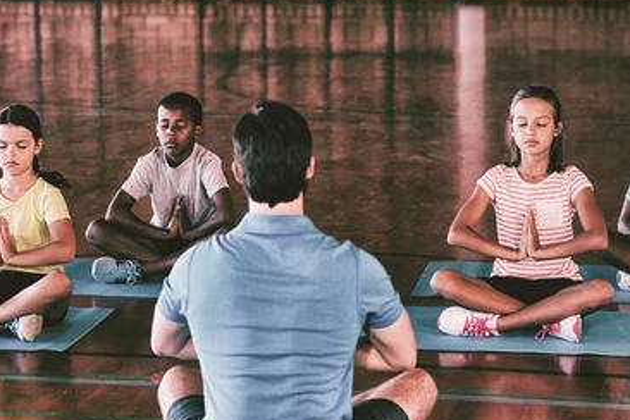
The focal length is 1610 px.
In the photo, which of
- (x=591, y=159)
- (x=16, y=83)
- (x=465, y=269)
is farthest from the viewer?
(x=16, y=83)

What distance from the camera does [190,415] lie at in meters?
3.66

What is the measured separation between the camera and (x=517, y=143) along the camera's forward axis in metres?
5.08

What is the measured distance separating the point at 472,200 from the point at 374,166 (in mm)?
2979

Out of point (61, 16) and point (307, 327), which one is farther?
point (61, 16)

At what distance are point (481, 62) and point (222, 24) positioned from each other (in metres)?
3.73

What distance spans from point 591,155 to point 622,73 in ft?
11.0

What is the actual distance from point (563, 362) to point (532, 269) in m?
0.42

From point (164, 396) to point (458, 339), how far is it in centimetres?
149

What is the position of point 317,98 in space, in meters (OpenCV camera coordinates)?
(0.02, -0.71, 10.35)

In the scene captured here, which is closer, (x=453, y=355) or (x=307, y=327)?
(x=307, y=327)

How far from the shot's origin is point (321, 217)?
6.89 m

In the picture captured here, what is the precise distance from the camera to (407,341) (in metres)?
3.43

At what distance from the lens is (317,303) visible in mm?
3294

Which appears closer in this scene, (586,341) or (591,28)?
(586,341)

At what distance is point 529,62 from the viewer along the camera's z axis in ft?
39.5

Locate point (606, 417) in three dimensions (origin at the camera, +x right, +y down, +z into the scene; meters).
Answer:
(0.78, 0.55, 4.33)

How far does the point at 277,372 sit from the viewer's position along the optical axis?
10.9 feet

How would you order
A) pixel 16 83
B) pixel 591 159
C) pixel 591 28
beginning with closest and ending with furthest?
1. pixel 591 159
2. pixel 16 83
3. pixel 591 28

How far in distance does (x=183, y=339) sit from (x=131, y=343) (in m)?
1.57

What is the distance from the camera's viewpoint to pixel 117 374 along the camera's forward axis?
4732 millimetres

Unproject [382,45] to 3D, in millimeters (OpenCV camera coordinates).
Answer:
(561, -1359, 13372)

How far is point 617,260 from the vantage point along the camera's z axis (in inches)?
221
